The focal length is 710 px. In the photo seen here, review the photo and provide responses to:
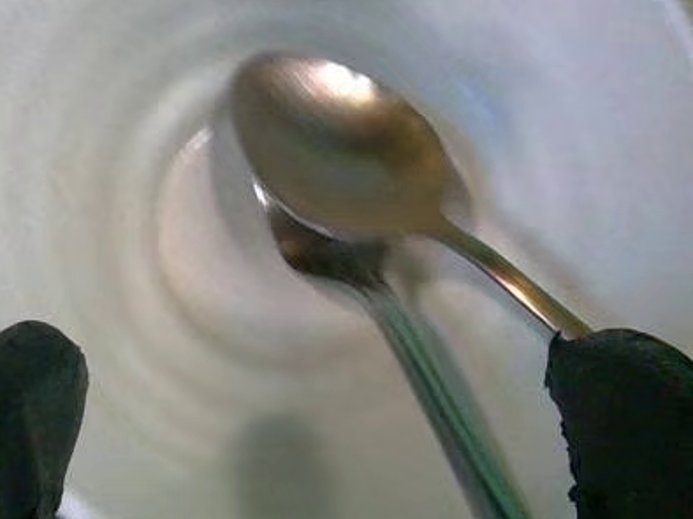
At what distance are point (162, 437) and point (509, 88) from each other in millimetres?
107

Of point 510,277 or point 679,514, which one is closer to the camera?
point 679,514

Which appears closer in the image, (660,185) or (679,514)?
(679,514)

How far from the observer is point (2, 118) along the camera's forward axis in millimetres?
129

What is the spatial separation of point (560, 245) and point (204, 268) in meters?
0.078

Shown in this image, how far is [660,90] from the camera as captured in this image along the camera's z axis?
0.148 m

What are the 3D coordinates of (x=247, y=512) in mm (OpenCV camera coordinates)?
(-17, 43, 118)

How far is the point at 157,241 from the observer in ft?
0.520

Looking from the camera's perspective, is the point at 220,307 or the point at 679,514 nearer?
the point at 679,514

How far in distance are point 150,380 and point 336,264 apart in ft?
0.161

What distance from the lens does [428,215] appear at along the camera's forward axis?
155 millimetres

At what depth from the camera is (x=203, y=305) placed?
0.511 ft

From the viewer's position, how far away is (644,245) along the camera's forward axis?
5.82 inches

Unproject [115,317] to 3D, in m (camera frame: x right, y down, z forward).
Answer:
(-0.048, 0.012, 0.143)

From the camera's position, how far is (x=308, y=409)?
14.4cm

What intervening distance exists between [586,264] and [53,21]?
0.389 ft

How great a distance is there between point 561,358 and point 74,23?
11.2 cm

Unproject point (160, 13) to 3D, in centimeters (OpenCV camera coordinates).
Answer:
(-4.1, -5.4, 15.7)

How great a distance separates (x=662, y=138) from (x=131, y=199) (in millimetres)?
110

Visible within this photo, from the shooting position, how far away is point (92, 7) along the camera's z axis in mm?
145

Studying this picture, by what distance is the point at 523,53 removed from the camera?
16.4 centimetres
